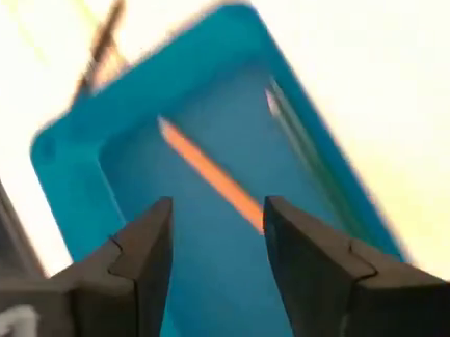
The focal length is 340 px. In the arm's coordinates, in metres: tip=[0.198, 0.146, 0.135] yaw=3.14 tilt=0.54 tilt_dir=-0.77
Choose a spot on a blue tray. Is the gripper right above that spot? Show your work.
Blue tray: at (108, 166)
Going straight down, the gripper lands at: (280, 178)
Offset right in the picture: about -0.148 m
Offset up in the picture: about 0.007 m
Picture right, in the arm's axes = (cos(yaw), sin(yaw)) = (cos(3.14), sin(3.14)) = (-1.000, 0.002)
Picture up, in the arm's axes = (-sin(yaw), cos(yaw)) = (-0.002, -1.000)
Move = offset right * picture right + offset up * picture up = -0.148 * (-1.000, 0.002) + 0.007 * (-0.002, -1.000) = (0.148, -0.007) m
Goal = tip + move = (0.198, 0.146) + (0.148, -0.007) = (0.346, 0.139) m
Distance to move = sqrt(0.148^2 + (-0.007)^2) = 0.148 m
Lined up (within 0.02 m)? 0.148 >= 0.02, so no
